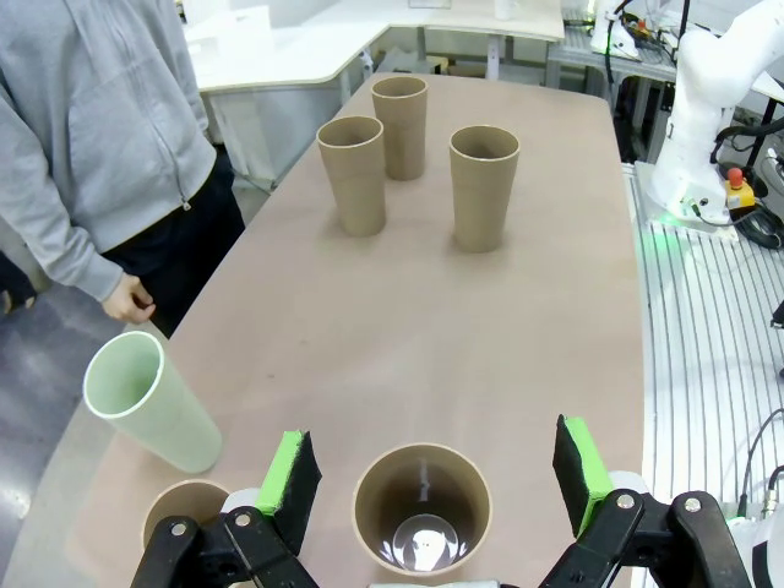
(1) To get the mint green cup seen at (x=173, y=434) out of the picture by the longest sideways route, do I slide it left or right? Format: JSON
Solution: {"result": "right"}
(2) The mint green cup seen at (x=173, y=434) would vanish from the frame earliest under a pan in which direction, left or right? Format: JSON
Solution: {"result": "right"}
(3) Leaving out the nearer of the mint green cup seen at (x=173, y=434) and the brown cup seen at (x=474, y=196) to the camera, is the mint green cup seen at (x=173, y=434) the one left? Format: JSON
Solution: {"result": "no"}
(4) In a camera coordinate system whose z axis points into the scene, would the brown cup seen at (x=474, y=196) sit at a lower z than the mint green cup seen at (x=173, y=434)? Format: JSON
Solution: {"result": "no"}
